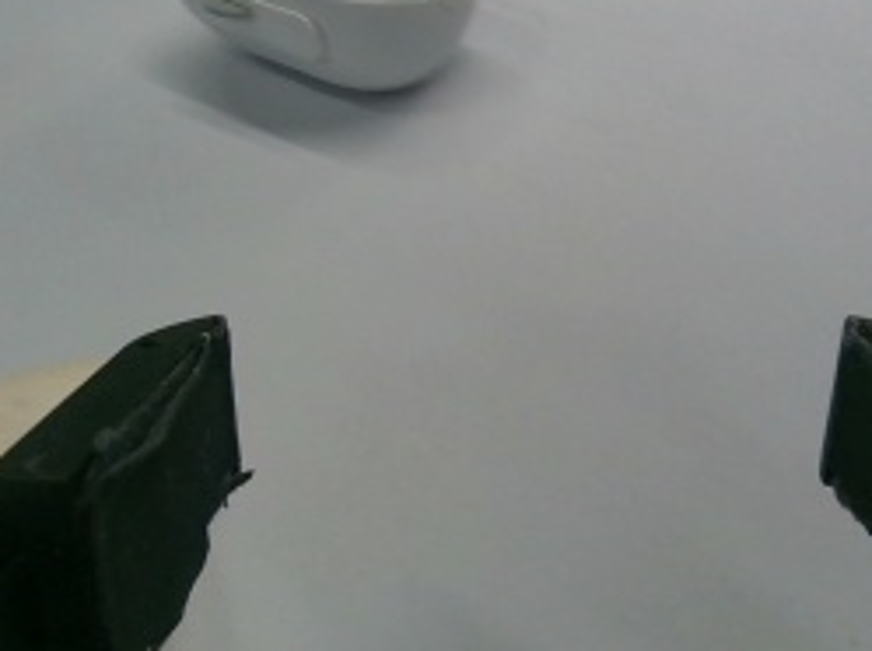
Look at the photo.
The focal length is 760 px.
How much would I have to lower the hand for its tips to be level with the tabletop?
8.6 cm
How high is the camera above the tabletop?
17.5 cm
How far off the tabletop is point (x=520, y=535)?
0.0 cm
